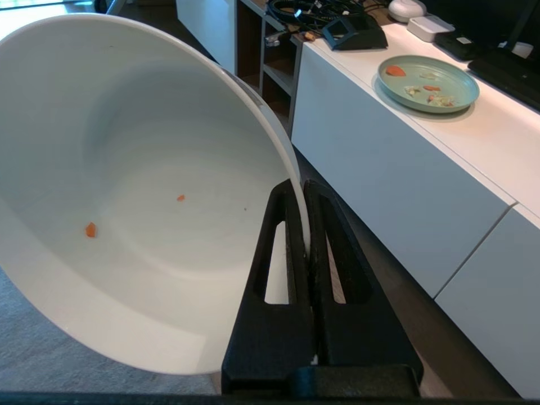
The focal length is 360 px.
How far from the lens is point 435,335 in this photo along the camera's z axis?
0.822 m

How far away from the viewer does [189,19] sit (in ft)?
5.223

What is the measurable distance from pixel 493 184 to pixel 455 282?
21.8 centimetres

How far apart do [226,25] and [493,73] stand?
845 mm

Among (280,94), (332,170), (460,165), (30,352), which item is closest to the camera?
(460,165)

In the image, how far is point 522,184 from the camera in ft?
1.890

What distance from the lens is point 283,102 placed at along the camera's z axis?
118.6 cm

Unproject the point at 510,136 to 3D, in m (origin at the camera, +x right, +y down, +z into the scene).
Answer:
(0.441, -0.121, 0.660)

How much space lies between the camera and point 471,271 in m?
0.650

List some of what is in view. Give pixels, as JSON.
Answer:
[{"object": "dish", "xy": [125, 169]}]

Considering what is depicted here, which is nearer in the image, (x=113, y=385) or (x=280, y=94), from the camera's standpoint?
(x=113, y=385)

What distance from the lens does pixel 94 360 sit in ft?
2.420

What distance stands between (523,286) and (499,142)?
0.828 ft

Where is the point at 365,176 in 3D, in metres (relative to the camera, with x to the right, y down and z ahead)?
(0.218, -0.059, 0.826)

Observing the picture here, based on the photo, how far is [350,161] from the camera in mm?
855

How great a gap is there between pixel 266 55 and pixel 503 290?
2.736ft

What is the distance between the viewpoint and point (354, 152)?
2.723ft

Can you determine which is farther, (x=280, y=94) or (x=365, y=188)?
(x=280, y=94)
